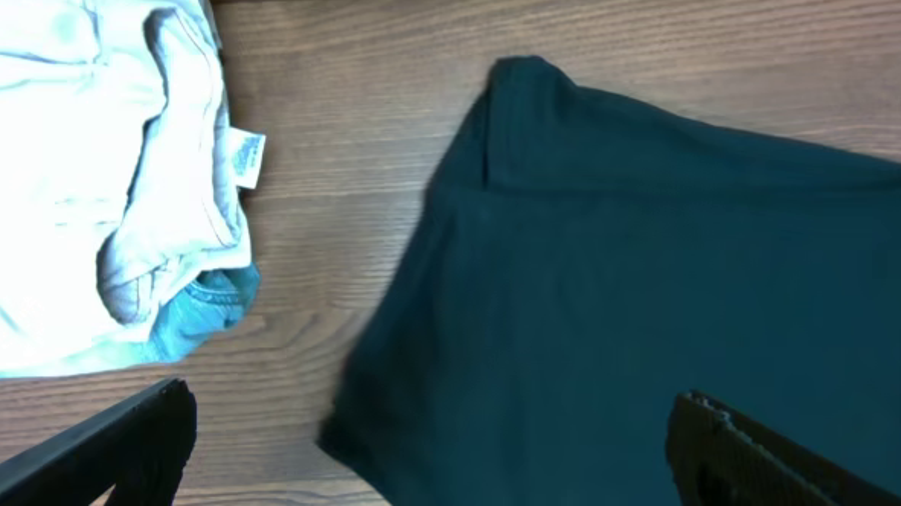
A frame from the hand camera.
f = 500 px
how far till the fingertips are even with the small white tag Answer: about 251mm
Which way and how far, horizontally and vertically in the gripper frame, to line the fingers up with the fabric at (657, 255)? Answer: 175mm to the right, 114mm down
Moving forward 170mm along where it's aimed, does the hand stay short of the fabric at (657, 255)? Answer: yes
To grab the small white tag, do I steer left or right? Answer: left
